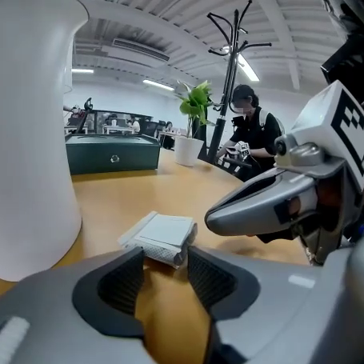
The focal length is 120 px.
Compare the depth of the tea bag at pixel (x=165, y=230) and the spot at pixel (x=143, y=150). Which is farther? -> spot at pixel (x=143, y=150)
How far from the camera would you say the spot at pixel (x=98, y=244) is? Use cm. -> 9.9
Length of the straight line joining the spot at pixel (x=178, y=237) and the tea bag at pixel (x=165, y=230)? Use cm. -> 1.7
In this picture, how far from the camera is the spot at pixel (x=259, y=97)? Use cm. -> 265.4
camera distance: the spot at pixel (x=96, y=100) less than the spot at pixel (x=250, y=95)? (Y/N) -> N.
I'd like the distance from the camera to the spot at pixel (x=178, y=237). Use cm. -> 10.4
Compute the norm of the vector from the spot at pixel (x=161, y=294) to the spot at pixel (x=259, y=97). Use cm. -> 407.9
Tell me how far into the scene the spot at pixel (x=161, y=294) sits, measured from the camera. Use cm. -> 7.6
